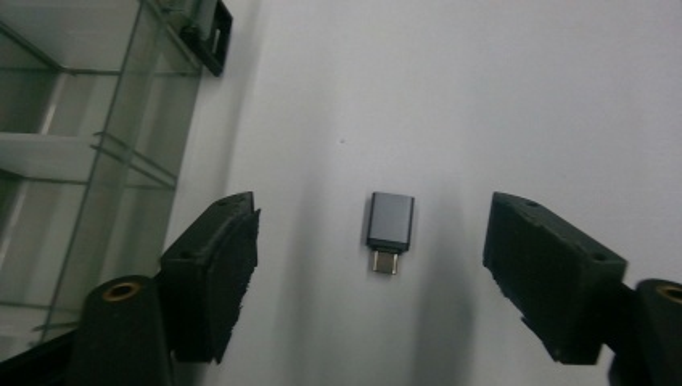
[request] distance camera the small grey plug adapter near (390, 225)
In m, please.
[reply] 0.117 meters
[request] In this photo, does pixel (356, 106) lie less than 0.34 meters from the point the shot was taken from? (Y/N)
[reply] Y
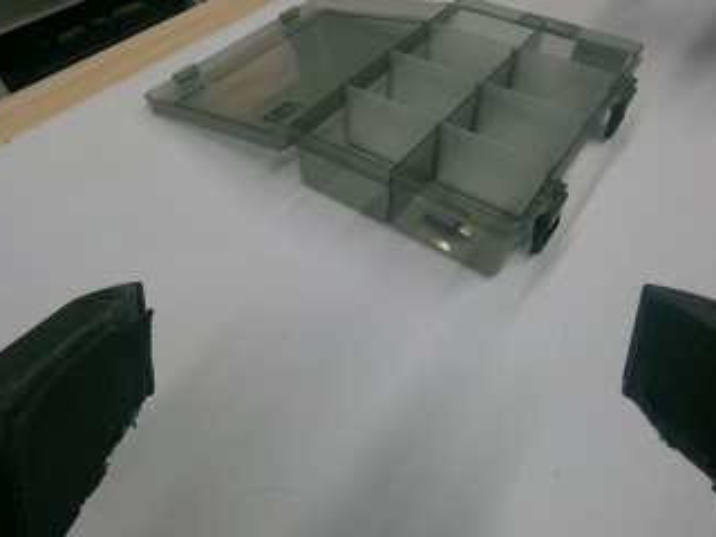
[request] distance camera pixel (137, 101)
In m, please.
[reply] 0.351 meters
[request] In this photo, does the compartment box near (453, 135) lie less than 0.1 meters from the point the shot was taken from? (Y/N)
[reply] N
